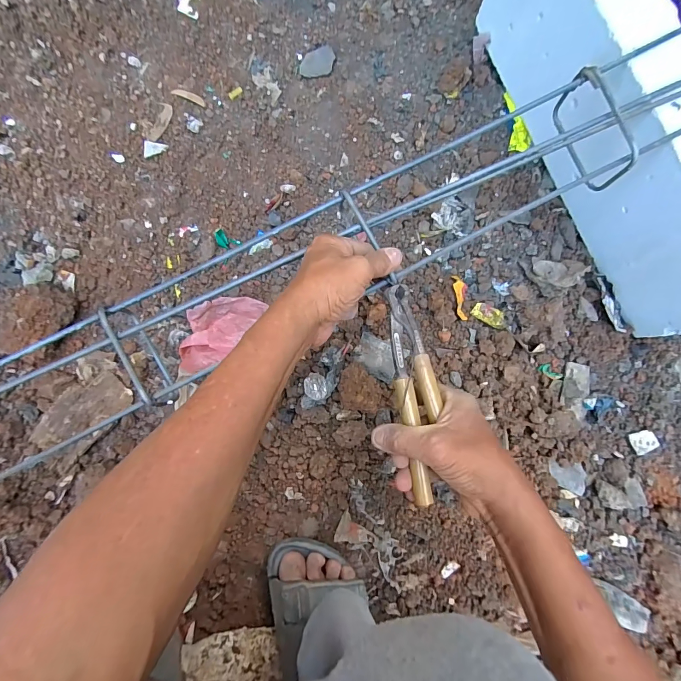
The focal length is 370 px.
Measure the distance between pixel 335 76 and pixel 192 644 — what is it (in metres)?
0.898

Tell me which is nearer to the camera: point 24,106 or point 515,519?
point 515,519

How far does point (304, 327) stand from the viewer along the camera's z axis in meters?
0.310

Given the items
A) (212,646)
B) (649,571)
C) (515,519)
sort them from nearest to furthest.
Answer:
(515,519), (212,646), (649,571)

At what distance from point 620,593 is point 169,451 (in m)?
0.715

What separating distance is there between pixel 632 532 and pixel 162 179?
944mm

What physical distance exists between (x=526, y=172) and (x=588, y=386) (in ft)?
1.218

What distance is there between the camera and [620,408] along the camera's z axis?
1.919ft

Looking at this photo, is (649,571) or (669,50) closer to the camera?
(669,50)

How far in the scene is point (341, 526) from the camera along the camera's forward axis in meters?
0.521

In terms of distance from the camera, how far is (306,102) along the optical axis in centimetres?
63.2

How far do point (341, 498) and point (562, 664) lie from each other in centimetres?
30.6

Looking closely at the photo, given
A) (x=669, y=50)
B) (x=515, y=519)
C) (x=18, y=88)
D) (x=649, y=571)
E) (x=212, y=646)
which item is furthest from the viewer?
(x=18, y=88)

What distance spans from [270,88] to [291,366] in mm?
564

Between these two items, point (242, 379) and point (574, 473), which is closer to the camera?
point (242, 379)

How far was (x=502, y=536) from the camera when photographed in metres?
0.321

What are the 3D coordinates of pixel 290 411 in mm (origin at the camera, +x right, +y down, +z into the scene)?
(-76, 109, 558)

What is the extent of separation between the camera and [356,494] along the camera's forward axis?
0.536 meters

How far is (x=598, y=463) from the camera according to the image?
576 mm

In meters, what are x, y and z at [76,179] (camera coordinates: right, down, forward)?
(-0.440, -0.267, 0.608)

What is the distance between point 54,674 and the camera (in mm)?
158

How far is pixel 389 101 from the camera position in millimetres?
633

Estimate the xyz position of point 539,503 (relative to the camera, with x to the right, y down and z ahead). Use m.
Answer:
(0.167, 0.137, 0.307)
